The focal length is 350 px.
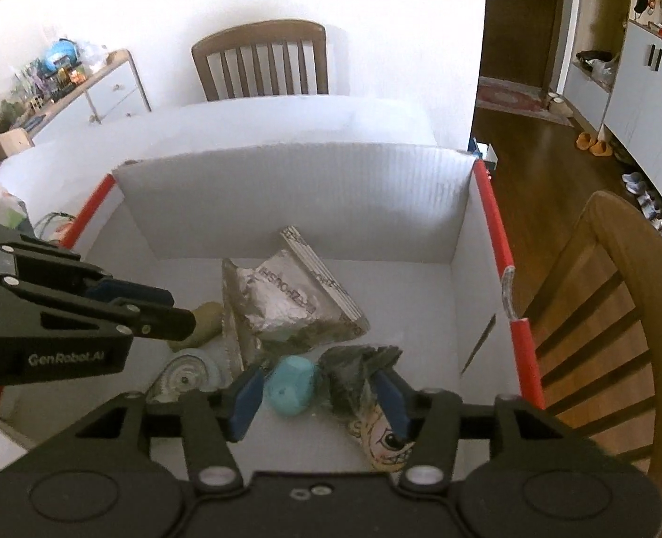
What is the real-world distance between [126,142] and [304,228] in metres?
0.465

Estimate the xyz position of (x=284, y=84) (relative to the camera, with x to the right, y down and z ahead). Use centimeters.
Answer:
(-16.4, -67.4, 114.4)

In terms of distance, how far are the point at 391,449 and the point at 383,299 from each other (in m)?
0.128

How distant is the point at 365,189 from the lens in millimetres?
246

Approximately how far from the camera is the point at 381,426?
7.16 inches

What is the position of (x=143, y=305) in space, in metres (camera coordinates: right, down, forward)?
(-0.093, 0.017, 0.156)

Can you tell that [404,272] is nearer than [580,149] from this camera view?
Yes

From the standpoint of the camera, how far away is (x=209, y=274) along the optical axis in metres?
0.304

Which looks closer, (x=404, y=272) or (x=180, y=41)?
(x=404, y=272)

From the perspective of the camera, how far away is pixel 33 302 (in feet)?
0.326

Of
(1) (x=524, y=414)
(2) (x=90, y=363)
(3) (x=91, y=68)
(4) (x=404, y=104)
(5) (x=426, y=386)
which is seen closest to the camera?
(1) (x=524, y=414)

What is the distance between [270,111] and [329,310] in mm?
395

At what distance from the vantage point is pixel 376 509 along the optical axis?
0.047 metres

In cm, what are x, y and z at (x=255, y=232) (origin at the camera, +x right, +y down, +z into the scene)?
(-6.3, -3.1, 28.8)

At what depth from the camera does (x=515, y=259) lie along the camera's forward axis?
49.96 inches

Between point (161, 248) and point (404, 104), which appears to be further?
point (404, 104)

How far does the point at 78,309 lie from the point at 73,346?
0.024 metres

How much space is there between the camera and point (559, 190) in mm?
1536

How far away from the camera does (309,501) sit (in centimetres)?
4.9

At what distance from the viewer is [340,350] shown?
22.1 centimetres

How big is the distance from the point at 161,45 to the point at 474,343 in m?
1.442

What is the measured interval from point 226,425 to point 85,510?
51mm

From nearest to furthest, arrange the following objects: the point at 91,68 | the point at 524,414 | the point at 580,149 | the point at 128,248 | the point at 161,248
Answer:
the point at 524,414 → the point at 128,248 → the point at 161,248 → the point at 91,68 → the point at 580,149
